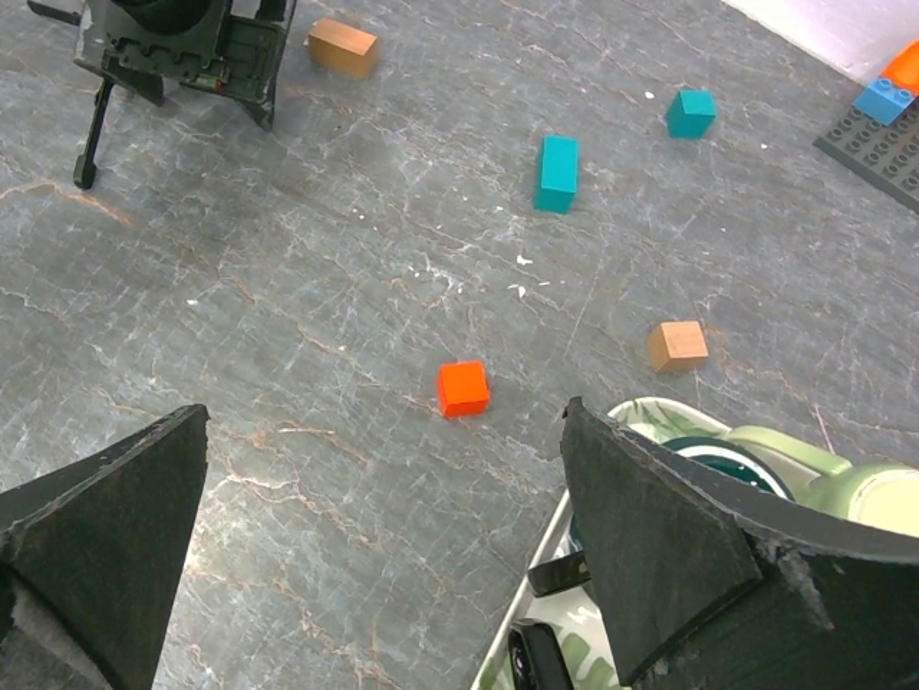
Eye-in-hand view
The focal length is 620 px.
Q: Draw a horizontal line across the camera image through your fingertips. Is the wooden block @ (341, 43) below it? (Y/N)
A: N.
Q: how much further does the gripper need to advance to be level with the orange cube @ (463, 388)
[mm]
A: Approx. 131 millimeters.
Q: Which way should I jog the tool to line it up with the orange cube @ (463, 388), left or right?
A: Right.
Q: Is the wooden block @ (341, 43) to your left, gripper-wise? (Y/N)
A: Y.
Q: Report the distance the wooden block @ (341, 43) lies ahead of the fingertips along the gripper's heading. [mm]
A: Approx. 409 millimeters.
